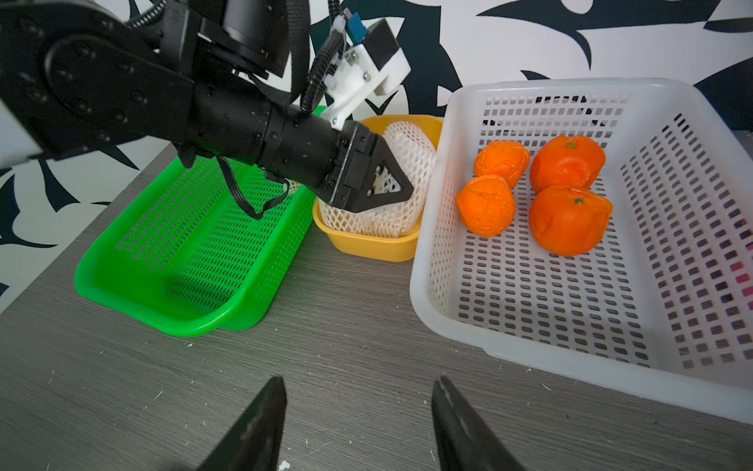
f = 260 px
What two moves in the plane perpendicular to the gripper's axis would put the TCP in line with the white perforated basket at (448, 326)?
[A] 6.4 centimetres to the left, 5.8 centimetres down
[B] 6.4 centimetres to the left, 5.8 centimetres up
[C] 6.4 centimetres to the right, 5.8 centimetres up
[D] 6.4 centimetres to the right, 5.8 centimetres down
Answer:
D
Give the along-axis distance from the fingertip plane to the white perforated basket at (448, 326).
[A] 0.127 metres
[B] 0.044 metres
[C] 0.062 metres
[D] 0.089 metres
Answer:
D
